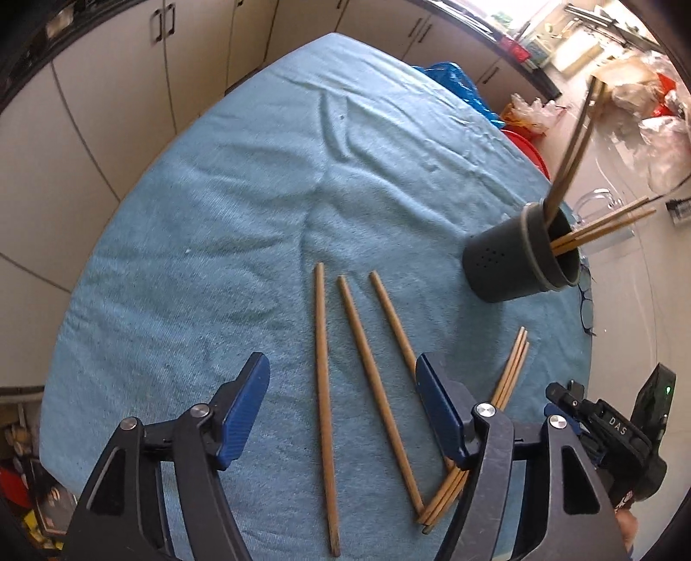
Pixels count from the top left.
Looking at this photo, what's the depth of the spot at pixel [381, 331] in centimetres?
19.9 cm
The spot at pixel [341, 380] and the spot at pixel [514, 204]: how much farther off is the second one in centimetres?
14.0 cm
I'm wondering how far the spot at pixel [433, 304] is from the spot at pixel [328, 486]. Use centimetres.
17.2 cm
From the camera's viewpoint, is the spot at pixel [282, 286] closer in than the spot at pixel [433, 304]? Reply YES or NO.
YES
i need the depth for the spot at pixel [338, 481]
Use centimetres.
15.8 cm
